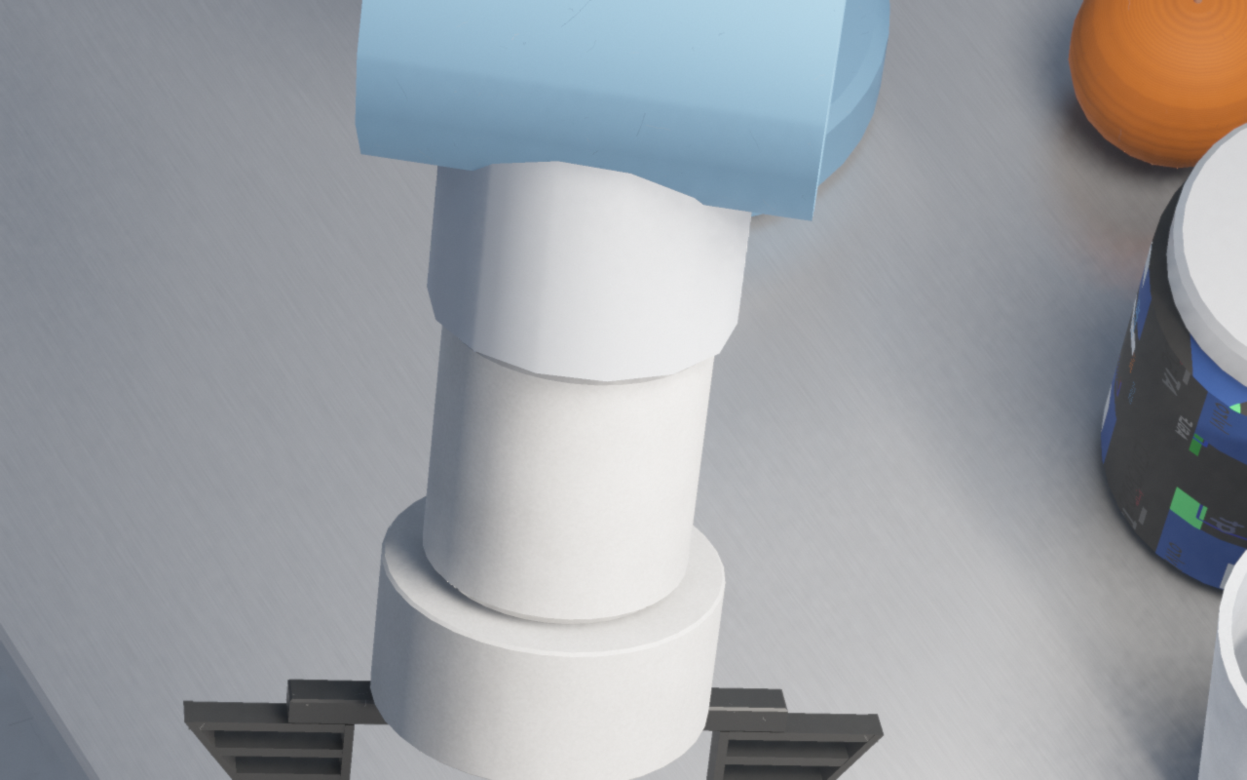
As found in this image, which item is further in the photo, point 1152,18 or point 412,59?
point 1152,18

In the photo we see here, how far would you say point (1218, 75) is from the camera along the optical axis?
1.149 metres

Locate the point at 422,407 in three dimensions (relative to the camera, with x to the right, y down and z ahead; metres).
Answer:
(-0.053, 0.005, 1.153)

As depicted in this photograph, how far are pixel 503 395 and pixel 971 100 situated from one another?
1.277ft

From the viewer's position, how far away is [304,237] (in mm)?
1176

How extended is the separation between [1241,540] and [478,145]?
1.174ft

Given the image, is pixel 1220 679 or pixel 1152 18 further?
pixel 1152 18

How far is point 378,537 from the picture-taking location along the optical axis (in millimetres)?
1135

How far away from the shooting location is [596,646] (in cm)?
85.8

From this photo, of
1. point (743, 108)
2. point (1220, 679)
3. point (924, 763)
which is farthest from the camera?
point (924, 763)

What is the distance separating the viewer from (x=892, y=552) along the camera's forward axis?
44.80 inches

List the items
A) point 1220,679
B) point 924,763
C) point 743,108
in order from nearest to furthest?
point 743,108, point 1220,679, point 924,763

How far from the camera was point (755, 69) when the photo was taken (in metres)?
0.786

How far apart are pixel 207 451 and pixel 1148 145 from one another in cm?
26.4

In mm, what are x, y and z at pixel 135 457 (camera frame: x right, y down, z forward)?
(-128, 18, 1144)

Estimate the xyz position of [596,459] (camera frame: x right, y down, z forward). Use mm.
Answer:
(-5, 14, 843)

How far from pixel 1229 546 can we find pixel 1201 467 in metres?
0.034

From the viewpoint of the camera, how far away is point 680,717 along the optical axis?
2.882ft

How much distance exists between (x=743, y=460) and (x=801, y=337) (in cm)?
4.0

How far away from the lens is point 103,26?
3.951ft

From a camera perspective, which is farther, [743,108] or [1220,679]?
[1220,679]

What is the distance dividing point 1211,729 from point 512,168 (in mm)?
313

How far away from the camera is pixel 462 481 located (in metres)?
0.856
